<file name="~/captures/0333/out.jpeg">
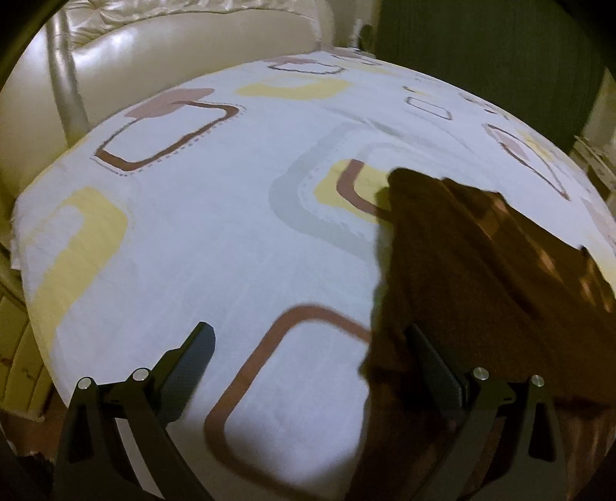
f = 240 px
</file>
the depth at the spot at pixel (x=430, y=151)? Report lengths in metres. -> about 0.240m
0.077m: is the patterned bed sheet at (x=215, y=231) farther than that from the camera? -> yes
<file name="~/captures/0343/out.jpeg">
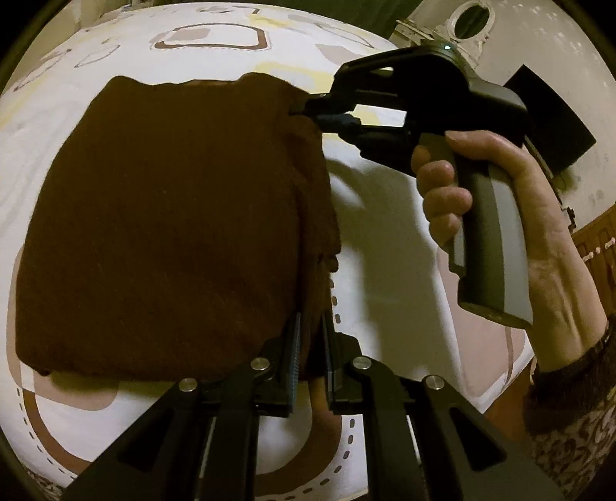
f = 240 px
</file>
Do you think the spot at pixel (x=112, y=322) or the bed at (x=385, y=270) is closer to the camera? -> the spot at pixel (x=112, y=322)
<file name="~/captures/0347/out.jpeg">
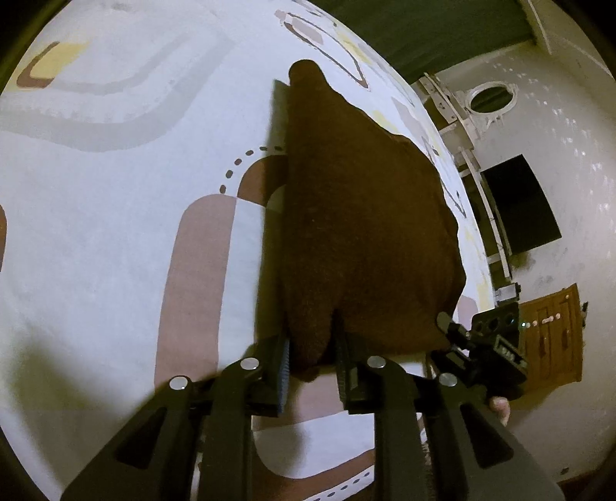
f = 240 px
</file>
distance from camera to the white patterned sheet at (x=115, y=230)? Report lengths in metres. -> about 0.082m
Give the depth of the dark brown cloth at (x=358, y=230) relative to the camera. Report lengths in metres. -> about 0.130m
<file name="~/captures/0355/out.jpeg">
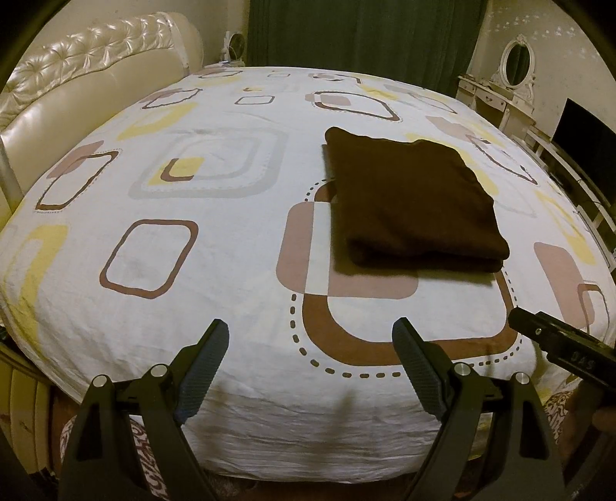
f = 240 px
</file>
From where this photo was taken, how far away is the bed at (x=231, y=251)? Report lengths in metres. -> about 0.207m
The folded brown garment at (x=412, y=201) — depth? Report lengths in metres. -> about 0.205m
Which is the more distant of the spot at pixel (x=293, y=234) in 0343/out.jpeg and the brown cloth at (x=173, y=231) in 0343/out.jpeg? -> the spot at pixel (x=293, y=234) in 0343/out.jpeg
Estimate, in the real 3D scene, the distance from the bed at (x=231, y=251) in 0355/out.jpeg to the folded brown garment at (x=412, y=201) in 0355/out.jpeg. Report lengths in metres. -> about 0.176m
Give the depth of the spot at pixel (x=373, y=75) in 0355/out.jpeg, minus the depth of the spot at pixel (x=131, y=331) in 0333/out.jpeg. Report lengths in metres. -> 2.036m
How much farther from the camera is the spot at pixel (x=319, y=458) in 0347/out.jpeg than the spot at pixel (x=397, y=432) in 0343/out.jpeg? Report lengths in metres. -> 0.065m
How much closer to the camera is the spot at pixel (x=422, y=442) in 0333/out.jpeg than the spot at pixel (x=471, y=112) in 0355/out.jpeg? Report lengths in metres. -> 0.841m
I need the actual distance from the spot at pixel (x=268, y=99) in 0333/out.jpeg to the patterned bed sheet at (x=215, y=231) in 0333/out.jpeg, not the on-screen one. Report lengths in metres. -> about 0.300m
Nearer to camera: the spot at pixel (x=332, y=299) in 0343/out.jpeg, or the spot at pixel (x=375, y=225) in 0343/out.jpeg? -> the spot at pixel (x=332, y=299) in 0343/out.jpeg
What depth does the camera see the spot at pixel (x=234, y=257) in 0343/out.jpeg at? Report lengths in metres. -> about 0.124m
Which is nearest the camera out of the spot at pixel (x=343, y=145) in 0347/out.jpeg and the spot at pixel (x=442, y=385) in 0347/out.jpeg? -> the spot at pixel (x=442, y=385) in 0347/out.jpeg
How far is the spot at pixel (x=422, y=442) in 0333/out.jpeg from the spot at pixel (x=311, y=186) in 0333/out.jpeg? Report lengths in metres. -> about 0.181m
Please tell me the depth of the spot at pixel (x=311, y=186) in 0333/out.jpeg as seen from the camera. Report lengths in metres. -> about 0.180m
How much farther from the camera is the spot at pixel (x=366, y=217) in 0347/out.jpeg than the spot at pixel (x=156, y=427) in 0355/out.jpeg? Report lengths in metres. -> 0.094m
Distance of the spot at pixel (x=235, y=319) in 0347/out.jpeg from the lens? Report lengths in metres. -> about 0.112m
